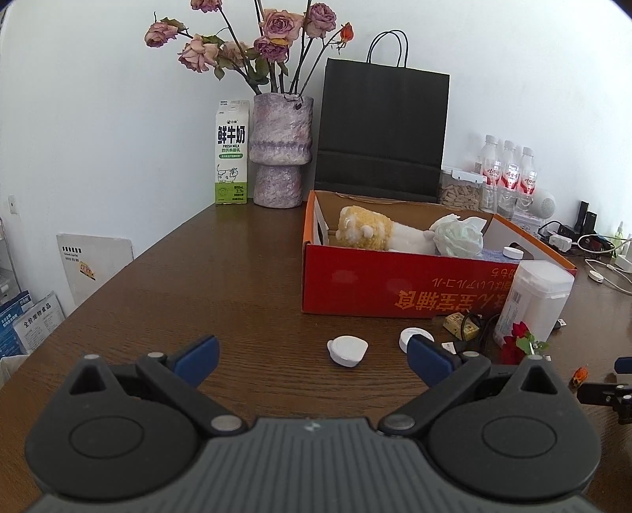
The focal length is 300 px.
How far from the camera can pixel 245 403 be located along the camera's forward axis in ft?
0.587

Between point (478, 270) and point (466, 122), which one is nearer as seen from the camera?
point (478, 270)

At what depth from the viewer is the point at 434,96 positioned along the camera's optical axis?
482mm

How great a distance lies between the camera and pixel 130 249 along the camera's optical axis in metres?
0.817

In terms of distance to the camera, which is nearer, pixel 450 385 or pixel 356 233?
pixel 450 385

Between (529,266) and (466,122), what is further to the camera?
(466,122)

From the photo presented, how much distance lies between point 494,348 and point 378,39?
642 mm

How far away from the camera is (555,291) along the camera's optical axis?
0.193 m

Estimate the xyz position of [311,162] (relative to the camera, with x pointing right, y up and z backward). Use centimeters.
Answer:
(-0.6, 22.2, -61.8)

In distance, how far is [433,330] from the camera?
0.264 meters

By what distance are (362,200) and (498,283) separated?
0.254m

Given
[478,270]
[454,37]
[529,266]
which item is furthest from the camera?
[454,37]

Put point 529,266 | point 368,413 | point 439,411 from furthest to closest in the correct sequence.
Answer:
point 529,266 → point 368,413 → point 439,411

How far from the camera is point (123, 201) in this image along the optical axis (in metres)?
0.754

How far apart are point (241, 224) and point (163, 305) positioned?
26.2 centimetres

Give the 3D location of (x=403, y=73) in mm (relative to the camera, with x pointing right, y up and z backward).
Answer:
(181, 384, -481)

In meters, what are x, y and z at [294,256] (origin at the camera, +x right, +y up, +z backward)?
(-0.025, 0.011, -0.397)

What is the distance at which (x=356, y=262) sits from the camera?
0.249 meters

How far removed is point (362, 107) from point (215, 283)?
1.441 feet

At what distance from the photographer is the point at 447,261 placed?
0.803 feet

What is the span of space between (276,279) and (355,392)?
0.572 ft

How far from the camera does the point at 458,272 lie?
251mm

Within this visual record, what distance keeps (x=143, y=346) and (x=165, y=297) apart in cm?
7.8
